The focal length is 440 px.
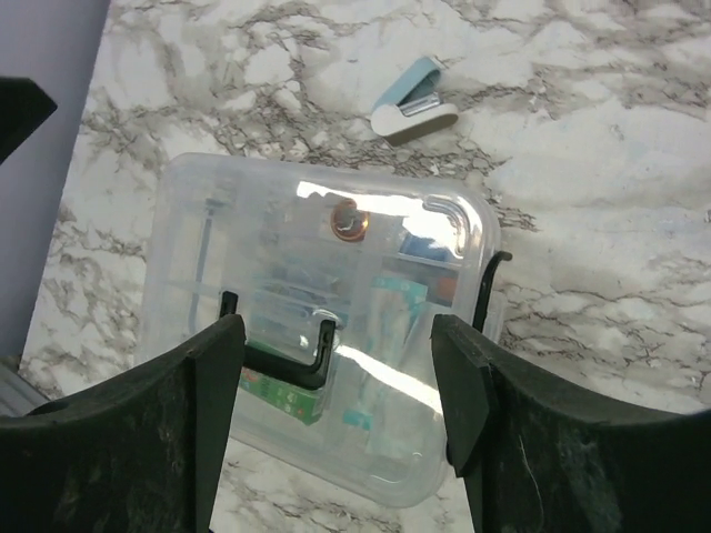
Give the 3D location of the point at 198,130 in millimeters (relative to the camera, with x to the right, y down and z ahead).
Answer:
(-167, -144, 455)

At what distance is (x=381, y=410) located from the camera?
0.748 ft

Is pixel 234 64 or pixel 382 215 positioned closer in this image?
pixel 382 215

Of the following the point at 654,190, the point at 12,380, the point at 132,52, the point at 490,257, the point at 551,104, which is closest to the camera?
the point at 490,257

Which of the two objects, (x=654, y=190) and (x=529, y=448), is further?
(x=654, y=190)

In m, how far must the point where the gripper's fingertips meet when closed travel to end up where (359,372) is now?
0.09

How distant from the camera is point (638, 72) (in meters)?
0.29

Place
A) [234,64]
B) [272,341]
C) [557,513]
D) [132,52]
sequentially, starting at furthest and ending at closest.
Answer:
[132,52] → [234,64] → [272,341] → [557,513]

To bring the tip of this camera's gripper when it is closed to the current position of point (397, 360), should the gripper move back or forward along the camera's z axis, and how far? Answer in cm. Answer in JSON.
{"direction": "forward", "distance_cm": 7.4}

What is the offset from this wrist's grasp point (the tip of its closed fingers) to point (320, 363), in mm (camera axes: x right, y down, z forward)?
(-13, 33, 85)

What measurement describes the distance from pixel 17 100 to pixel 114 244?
38.4 cm

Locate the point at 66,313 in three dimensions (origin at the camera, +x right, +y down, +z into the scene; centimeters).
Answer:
(-36.3, 5.6, 53.8)

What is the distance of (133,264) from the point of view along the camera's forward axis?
489mm

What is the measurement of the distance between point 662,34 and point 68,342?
0.66m

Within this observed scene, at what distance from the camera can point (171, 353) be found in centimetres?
10.5

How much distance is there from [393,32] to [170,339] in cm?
30.0

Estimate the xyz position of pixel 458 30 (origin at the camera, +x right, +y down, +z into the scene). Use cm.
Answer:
(8.0, -18.9, 34.4)

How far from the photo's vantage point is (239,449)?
0.42 meters

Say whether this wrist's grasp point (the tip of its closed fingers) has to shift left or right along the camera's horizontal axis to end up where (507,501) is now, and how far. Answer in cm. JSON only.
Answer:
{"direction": "right", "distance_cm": 3.4}

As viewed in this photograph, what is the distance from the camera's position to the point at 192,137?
458mm

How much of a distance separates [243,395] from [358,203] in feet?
0.45

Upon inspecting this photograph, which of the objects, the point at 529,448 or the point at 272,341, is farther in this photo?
the point at 272,341

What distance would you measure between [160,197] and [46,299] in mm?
389

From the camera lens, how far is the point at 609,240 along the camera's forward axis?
11.64 inches

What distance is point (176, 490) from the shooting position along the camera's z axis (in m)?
0.09

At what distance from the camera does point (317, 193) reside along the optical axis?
24.5 centimetres

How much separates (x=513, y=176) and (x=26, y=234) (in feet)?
1.95
